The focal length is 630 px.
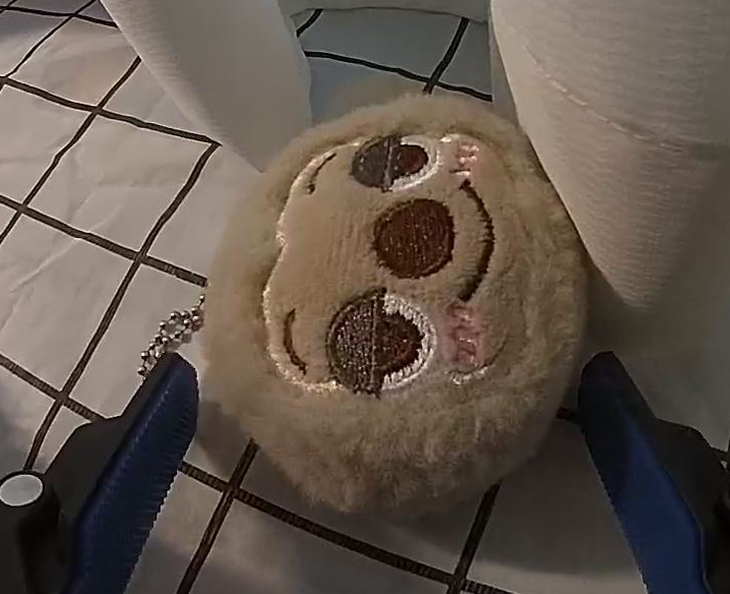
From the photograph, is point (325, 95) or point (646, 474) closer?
point (646, 474)

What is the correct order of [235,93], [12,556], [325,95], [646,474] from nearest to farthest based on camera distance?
[12,556] → [646,474] → [235,93] → [325,95]

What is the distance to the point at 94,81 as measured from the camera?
7.14 inches

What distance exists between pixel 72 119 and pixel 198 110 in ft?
0.206

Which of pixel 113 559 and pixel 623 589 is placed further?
pixel 623 589

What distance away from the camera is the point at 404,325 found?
3.65 inches

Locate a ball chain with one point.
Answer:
(173, 333)

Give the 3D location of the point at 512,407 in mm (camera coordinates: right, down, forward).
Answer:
(22, 17, 91)

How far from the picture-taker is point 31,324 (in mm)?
143

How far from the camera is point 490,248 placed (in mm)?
95

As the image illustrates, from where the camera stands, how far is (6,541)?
0.222ft

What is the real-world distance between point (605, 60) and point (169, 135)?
5.32 inches

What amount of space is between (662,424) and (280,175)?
3.02 inches

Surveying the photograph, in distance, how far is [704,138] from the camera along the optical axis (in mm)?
63

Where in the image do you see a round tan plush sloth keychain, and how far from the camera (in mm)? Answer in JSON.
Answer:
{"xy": [402, 297], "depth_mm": 94}

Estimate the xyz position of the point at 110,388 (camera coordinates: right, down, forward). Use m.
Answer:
(-0.058, 0.022, 0.133)

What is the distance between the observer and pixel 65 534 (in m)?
0.073

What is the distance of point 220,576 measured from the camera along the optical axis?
0.114 meters

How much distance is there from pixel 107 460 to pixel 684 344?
108mm
